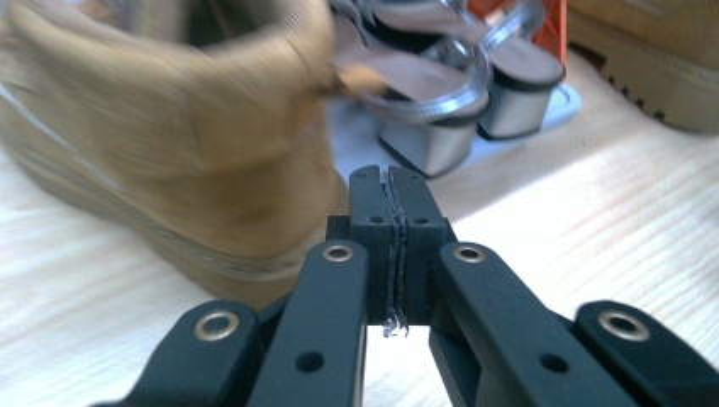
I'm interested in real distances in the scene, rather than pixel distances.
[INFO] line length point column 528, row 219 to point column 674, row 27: 20.7cm
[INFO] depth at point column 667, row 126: 32.4cm
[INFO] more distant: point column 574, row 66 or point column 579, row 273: point column 574, row 66
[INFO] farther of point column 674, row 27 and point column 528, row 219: point column 674, row 27
